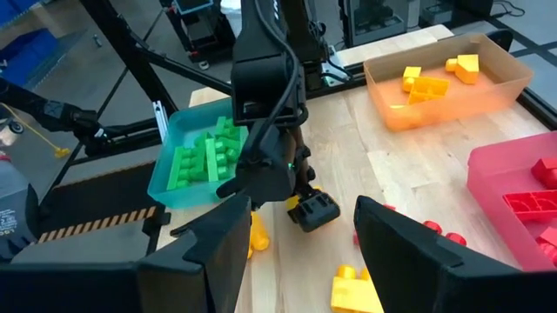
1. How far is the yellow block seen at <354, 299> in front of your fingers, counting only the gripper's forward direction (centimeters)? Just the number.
17.2
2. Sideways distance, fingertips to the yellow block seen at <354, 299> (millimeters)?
right by 83
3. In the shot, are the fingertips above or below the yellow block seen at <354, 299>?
above
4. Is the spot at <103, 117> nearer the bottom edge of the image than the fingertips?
no
